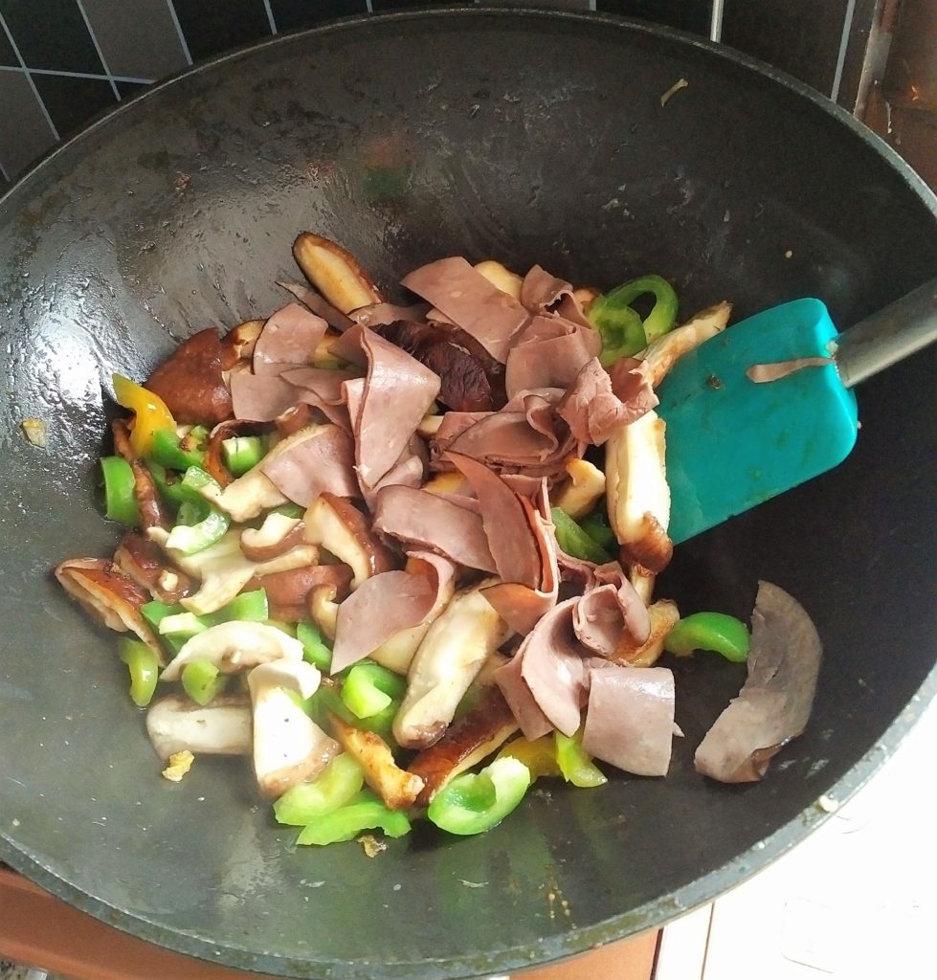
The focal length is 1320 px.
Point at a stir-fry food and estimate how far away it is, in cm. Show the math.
Pixel: (420, 551)
Edges: (109, 498), (809, 621)
Span in pixels = sqrt((809 - 109)**2 + (621 - 498)**2) = 711 px
True span ~ 27.9 cm
Depth = focal length * true span / span in pixels = 1320 * 27.9 / 711 = 51.8 cm
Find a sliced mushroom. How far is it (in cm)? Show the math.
Pixel: (447, 665)
Edges: (404, 746), (494, 581)
Span in pixels = sqrt((494 - 404)**2 + (746 - 581)**2) = 188 px
True span ~ 7.1 cm
Depth = focal length * true span / span in pixels = 1320 * 7.1 / 188 = 49.9 cm
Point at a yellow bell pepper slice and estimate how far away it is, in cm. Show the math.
Pixel: (143, 412)
Edges: (122, 374), (152, 449)
Span in pixels = sqrt((152 - 122)**2 + (449 - 374)**2) = 81 px
True span ~ 3.3 cm
Depth = focal length * true span / span in pixels = 1320 * 3.3 / 81 = 53.8 cm
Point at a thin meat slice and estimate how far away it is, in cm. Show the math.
Pixel: (767, 692)
Edges: (731, 782), (798, 604)
Span in pixels = sqrt((798 - 731)**2 + (782 - 604)**2) = 190 px
True span ~ 6.8 cm
Depth = focal length * true span / span in pixels = 1320 * 6.8 / 190 = 47.2 cm
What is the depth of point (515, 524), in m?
0.50
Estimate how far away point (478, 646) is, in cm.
50.1
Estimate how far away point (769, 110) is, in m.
0.51
